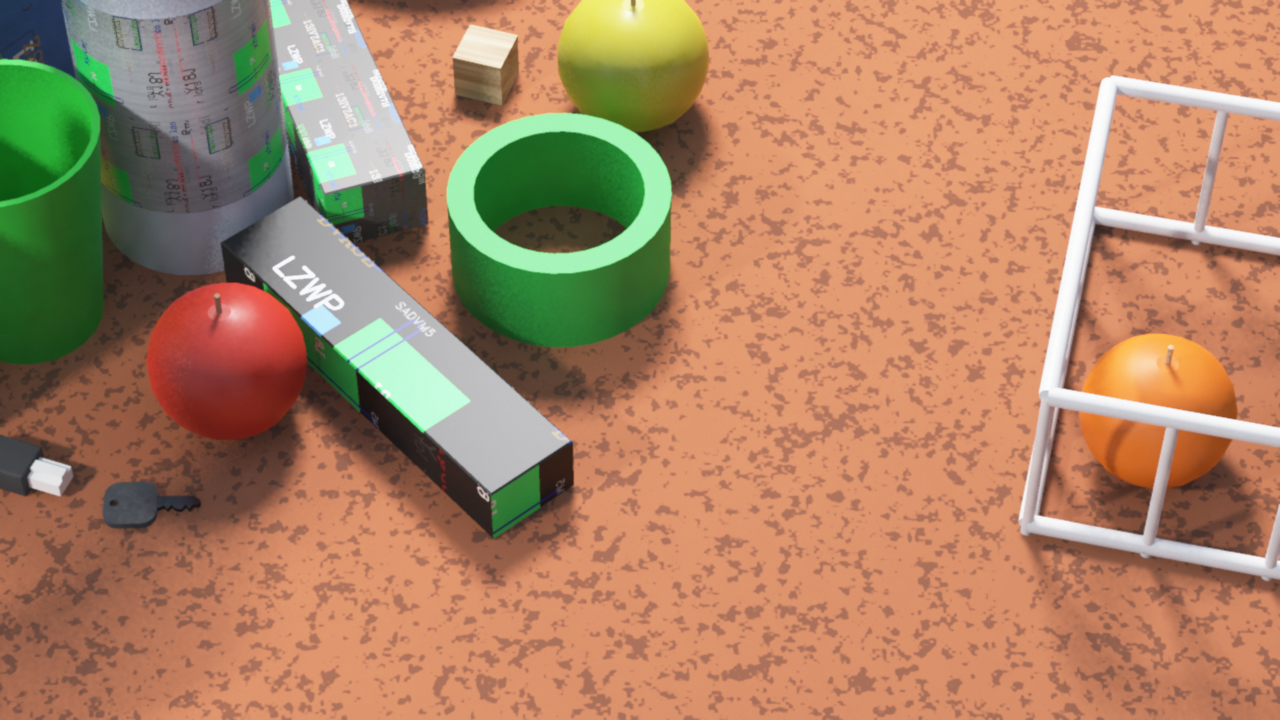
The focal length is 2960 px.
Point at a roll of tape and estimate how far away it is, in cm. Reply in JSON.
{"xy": [560, 177], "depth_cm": 135.2}
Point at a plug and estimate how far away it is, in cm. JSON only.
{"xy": [30, 469], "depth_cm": 124.7}
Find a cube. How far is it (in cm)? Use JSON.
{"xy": [486, 64], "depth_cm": 139.4}
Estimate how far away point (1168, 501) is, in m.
1.252
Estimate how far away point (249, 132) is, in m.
1.290
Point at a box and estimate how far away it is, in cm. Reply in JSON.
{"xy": [405, 369], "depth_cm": 126.0}
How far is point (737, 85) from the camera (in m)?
1.420
